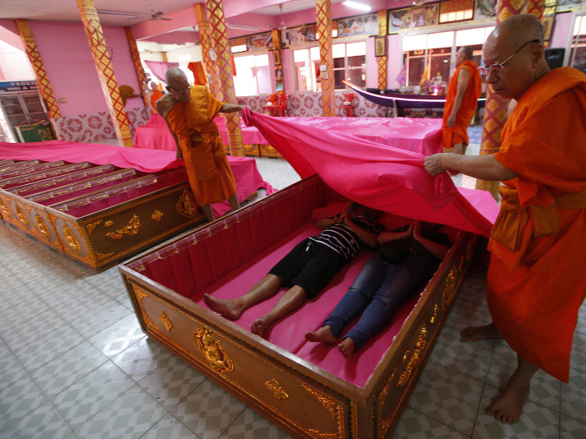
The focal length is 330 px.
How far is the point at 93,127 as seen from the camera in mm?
10749

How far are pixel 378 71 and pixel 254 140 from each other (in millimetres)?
5491

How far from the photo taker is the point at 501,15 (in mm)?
2999

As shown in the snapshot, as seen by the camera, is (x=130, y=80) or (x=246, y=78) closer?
(x=130, y=80)

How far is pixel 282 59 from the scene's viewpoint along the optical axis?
1148cm

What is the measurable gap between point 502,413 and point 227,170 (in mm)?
2898

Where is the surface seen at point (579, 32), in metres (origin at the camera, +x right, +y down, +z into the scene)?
(6.59, -4.32, 7.43)

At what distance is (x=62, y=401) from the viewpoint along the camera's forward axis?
1.79m

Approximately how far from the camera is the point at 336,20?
33.3ft

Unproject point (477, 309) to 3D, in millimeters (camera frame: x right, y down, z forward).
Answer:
(1216, 592, 2132)

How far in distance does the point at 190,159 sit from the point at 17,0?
7.22 meters

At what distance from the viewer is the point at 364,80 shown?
10659mm

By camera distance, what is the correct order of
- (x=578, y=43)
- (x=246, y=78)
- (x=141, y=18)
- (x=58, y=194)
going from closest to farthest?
(x=58, y=194)
(x=578, y=43)
(x=141, y=18)
(x=246, y=78)

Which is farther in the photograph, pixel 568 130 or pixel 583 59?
pixel 583 59

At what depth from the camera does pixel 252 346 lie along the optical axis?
4.42 ft

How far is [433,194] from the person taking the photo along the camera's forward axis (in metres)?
1.63

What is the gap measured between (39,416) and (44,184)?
10.7ft

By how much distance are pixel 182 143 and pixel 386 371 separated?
277 cm

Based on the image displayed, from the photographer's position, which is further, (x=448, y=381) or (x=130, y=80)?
(x=130, y=80)

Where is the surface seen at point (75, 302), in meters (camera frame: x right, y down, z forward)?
(-1.72, 0.66, 2.62)

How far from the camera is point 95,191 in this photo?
3.56 m

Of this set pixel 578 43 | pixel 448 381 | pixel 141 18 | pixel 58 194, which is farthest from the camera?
pixel 141 18

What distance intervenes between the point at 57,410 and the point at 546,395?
2.47 m
